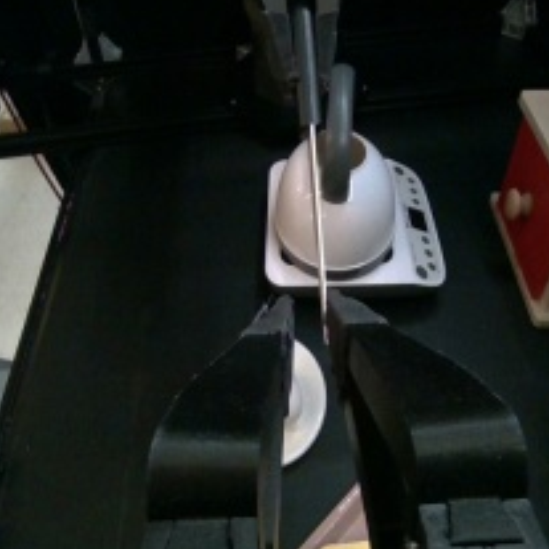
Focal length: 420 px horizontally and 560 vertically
**Question:** How far from the camera would you say the spot at pixel 229,507 is? Answer in a sentence.
**Answer:** The spot at pixel 229,507 appears at a camera distance of 7.1 cm.

**Question:** Measure the straight-line distance from the spot at pixel 523,234 to the spot at pixel 75,444. Answer in a sentence.
**Answer:** The distance of the spot at pixel 523,234 from the spot at pixel 75,444 is about 46.3 cm.

**Question:** i need the depth for the spot at pixel 75,444
Answer in a sentence.
**Answer:** The range from the camera to the spot at pixel 75,444 is 37.0 cm.

**Question:** i need the depth for the spot at pixel 149,88
Answer in a sentence.
**Answer:** The camera is separated from the spot at pixel 149,88 by 71.7 cm.

**Question:** Of the two, the spot at pixel 468,521 and the spot at pixel 523,234, which one is farther back? Answer in a sentence.
**Answer:** Of the spot at pixel 468,521 and the spot at pixel 523,234, the one farther from the camera is the spot at pixel 523,234.

